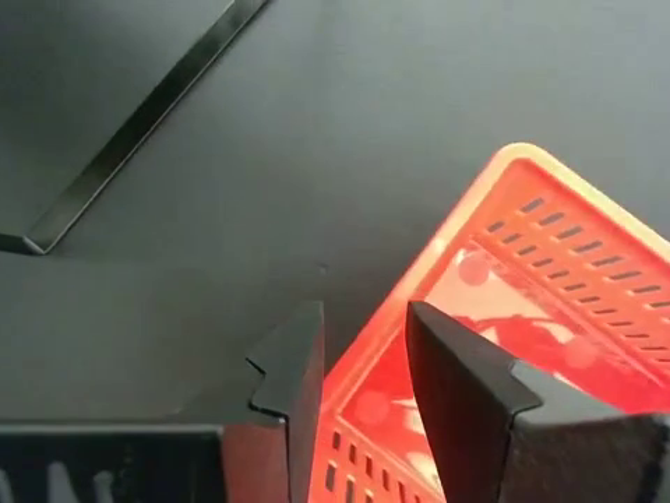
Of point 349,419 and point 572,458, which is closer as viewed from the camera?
point 572,458

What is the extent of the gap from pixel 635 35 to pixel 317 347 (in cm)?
20.7

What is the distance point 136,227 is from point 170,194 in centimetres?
1.9

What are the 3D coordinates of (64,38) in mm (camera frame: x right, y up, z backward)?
(-117, 92, -194)

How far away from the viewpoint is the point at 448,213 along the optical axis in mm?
189

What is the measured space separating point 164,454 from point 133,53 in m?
0.203

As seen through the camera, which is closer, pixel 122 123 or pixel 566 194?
pixel 566 194

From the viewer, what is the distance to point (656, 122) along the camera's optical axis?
193 mm

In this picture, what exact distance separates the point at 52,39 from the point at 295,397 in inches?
8.19

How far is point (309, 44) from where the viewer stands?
7.69 inches

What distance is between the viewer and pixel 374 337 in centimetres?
12.5

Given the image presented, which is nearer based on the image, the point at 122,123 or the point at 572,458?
the point at 572,458

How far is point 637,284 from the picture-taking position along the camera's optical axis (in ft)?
0.472

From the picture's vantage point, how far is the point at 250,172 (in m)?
0.189

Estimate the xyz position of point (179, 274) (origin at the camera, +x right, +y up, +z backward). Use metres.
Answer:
(-0.063, -0.009, -0.184)

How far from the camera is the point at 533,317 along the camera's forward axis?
0.181 metres

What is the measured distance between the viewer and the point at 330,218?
0.188m

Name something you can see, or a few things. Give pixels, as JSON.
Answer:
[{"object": "red plastic mesh basket", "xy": [588, 308]}]
